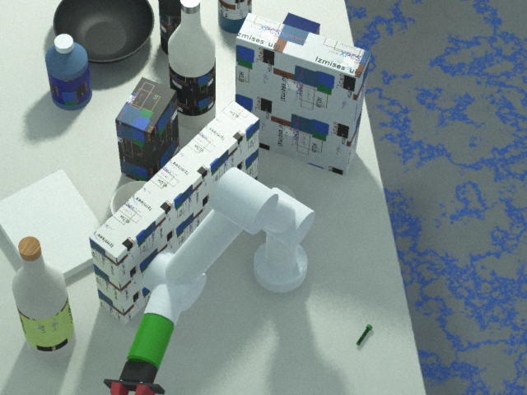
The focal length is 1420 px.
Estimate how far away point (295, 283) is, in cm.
223.4
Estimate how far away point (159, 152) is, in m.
2.291
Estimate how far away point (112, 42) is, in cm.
249.2
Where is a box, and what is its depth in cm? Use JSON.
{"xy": [169, 208], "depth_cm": 207.8}
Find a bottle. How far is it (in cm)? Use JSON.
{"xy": [193, 68], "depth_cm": 225.8}
